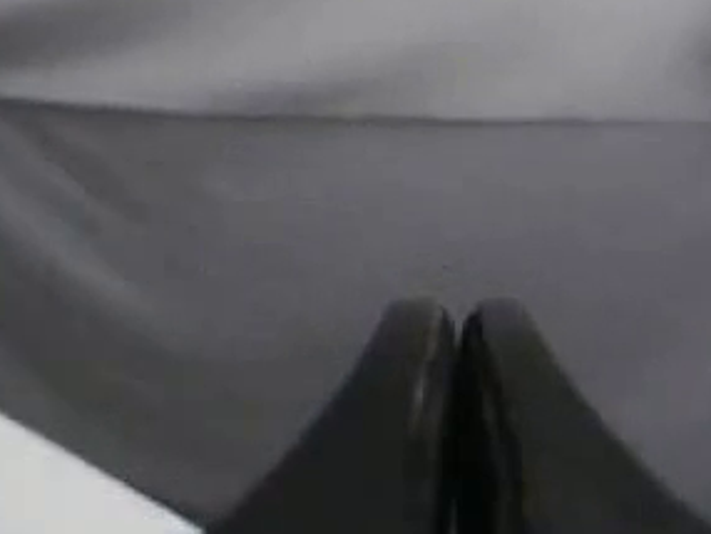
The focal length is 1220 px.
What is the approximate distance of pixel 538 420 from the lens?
0.093m

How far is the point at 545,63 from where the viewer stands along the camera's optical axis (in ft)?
3.500

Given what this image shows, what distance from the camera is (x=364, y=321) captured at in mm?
1331

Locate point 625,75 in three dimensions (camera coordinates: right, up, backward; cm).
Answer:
(23.5, 16.5, -104.2)

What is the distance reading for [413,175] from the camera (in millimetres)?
1198

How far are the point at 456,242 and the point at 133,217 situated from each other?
1.240 feet

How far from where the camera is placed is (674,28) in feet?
3.279

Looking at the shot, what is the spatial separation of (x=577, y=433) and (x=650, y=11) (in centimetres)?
96.6

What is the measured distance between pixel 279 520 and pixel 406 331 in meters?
0.032

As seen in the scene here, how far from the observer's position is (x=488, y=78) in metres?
1.098

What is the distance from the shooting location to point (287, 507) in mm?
82

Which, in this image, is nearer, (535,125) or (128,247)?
(535,125)

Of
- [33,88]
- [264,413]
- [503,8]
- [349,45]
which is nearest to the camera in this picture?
[503,8]

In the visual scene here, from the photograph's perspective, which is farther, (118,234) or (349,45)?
(118,234)

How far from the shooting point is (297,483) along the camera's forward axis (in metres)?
0.086

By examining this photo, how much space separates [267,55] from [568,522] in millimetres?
1128

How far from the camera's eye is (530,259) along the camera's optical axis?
1202mm

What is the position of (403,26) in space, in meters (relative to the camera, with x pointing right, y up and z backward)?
(0.044, 0.220, -1.103)

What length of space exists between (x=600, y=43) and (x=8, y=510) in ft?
1.952

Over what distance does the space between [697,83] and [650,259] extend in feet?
0.653

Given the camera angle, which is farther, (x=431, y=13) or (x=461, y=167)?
(x=461, y=167)

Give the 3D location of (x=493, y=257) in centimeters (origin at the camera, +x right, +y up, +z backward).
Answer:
(13.7, 0.9, -121.7)

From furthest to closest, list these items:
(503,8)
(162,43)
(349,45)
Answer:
(162,43) → (349,45) → (503,8)
